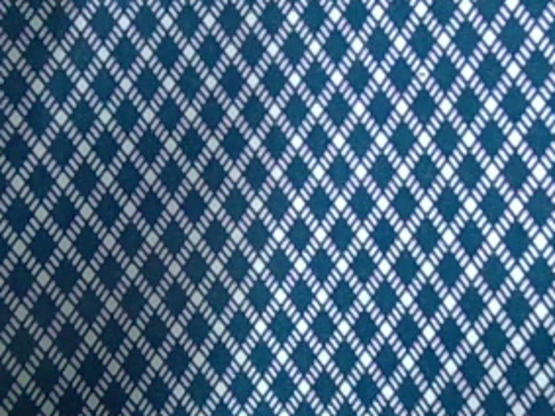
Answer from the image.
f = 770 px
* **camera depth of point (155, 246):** 75 mm
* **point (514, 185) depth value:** 67 mm
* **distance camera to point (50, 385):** 77 mm
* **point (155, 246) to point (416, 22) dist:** 32 mm
